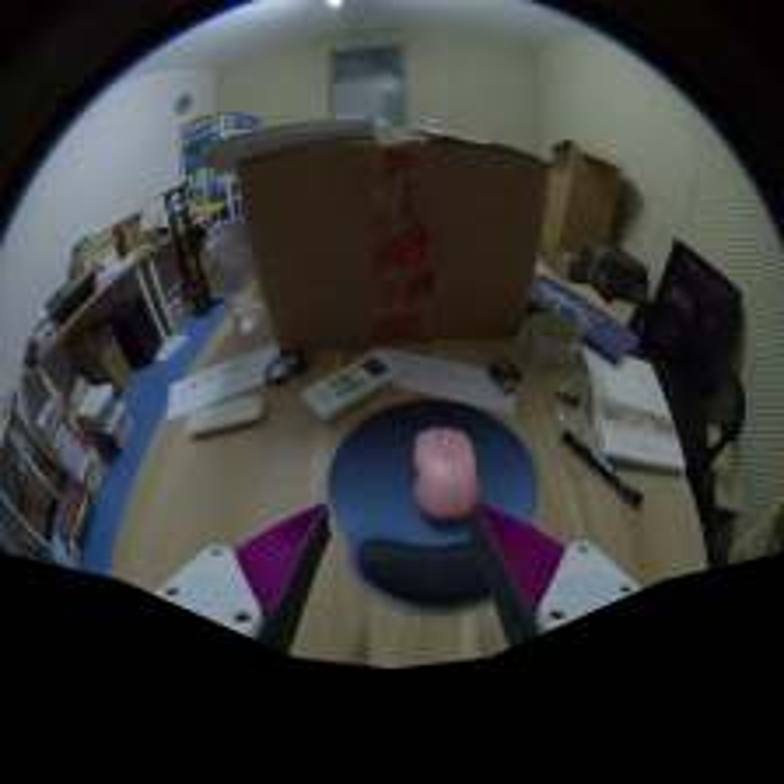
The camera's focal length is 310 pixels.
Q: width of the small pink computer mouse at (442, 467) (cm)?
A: About 6 cm.
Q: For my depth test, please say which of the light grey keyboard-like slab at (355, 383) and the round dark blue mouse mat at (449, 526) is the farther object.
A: The light grey keyboard-like slab.
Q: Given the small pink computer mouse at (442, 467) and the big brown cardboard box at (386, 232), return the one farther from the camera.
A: The big brown cardboard box.
